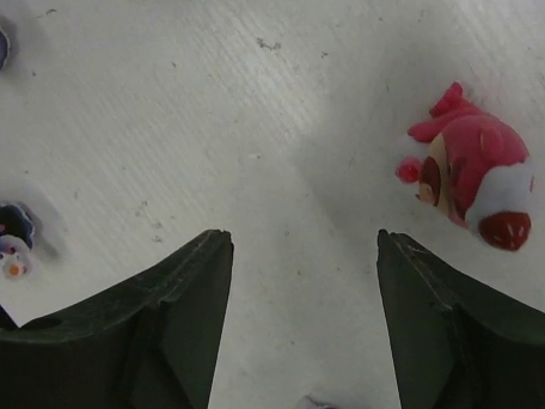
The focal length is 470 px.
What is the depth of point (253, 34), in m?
0.191
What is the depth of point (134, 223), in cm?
22.9
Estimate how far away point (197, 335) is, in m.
0.110
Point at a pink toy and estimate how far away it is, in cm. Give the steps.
Position in the image: (469, 171)
Edge pixels: (445, 212), (513, 131)
Apparent size = sqrt((513 - 445)^2 + (212 - 131)^2) = 106 px
Real size: about 3.2 cm
Depth = focal length * real size / apparent size = 470 * 3.2 / 106 = 14.2 cm
